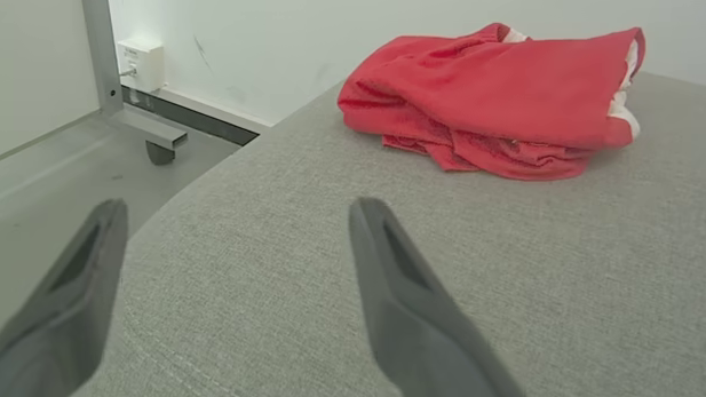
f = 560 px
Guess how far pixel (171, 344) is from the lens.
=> Depth: 0.270 meters.
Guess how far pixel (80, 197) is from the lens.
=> Depth: 0.861 meters.
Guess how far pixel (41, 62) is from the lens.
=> Depth: 0.798 meters.
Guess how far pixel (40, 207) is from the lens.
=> Depth: 0.827 meters.
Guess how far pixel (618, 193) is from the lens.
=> Depth: 0.351 meters.
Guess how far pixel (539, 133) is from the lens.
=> Depth: 0.349 meters.
